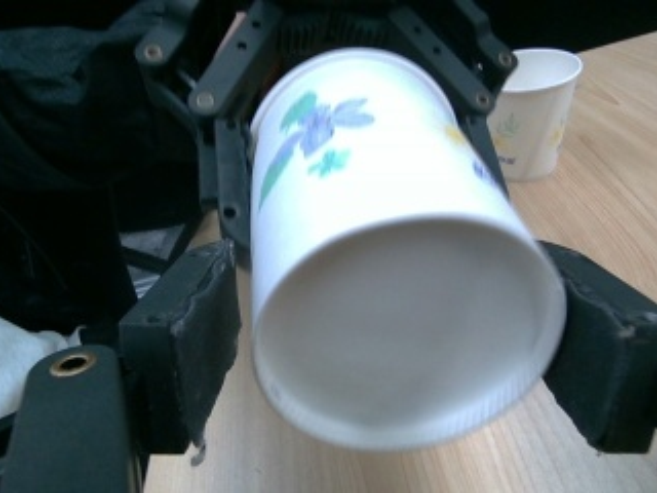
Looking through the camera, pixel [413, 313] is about 71 mm away.
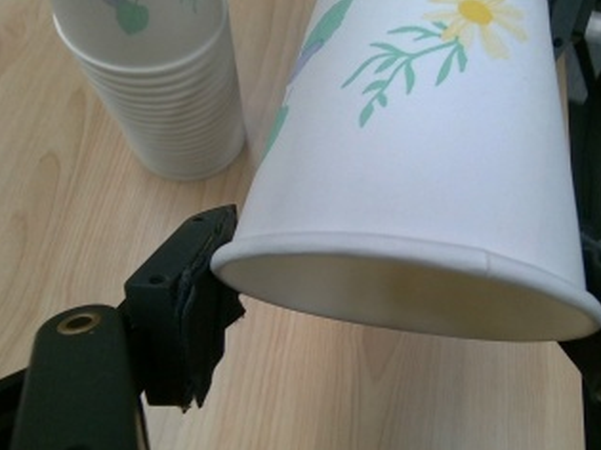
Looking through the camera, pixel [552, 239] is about 57 mm away.
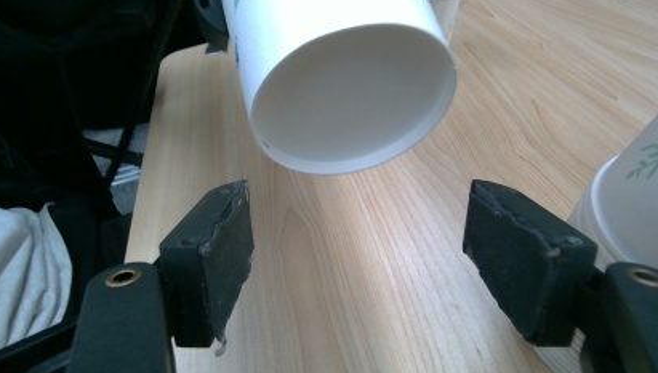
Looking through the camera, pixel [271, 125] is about 92 mm away.
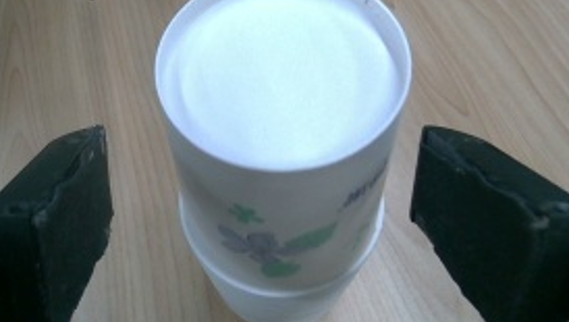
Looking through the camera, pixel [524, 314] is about 78 mm away.
